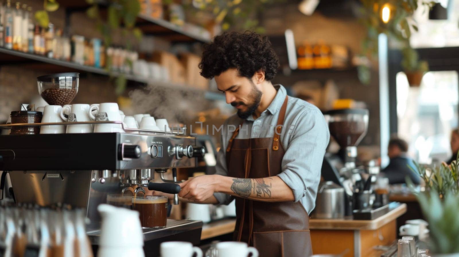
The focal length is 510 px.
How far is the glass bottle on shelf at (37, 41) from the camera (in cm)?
305.5
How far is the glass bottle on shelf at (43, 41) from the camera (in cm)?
310.5
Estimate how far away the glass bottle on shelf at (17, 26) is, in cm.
291.4
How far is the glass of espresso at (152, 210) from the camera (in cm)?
173.4
